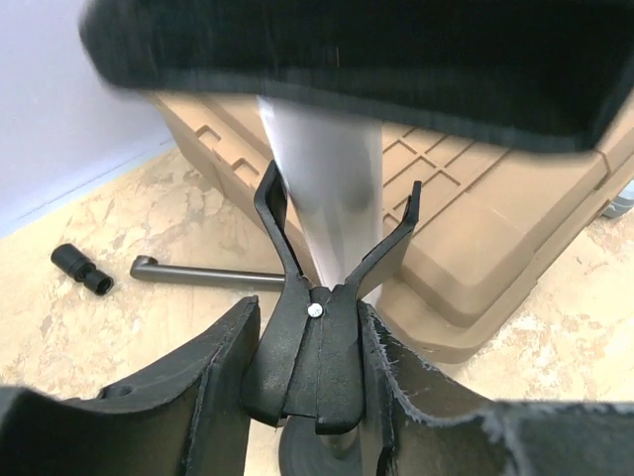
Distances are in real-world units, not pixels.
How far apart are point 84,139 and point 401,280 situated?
46.5 cm

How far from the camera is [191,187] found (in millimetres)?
547

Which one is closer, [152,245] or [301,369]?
[301,369]

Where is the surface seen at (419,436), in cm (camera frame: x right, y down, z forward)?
(1.2, 2.3, 4.9)

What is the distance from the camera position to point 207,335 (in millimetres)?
107

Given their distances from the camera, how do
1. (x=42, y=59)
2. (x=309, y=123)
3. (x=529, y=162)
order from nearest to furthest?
(x=309, y=123)
(x=529, y=162)
(x=42, y=59)

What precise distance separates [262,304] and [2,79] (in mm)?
351

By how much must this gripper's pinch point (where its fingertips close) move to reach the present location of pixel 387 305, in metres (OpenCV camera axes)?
(0.045, 0.015, 0.104)

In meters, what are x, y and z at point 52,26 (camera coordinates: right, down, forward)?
(-0.266, -0.214, 0.436)

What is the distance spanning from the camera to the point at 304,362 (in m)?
0.125

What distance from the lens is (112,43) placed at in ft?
0.222

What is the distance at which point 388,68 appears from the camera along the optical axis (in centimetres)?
6.7

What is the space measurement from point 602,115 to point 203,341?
0.301ft

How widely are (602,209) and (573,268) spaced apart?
199 mm

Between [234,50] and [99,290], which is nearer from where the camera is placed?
[234,50]

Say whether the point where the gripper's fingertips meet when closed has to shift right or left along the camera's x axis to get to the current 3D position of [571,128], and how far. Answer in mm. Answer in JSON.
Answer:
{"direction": "right", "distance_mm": 39}

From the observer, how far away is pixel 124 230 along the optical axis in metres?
0.519

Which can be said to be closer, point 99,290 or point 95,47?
point 95,47

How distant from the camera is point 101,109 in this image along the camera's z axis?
1.719 feet

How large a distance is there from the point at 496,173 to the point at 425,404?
0.749 feet

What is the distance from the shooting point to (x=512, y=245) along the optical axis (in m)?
0.236

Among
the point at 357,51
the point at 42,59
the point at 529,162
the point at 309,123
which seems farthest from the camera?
the point at 42,59

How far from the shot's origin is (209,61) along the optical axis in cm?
6.9

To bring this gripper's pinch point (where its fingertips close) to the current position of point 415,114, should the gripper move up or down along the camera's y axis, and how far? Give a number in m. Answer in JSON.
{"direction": "up", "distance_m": 0.044}

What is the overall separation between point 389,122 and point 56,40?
50.7cm

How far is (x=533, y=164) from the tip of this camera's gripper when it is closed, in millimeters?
197

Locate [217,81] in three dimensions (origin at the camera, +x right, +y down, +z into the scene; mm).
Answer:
(-16, -26, 71)
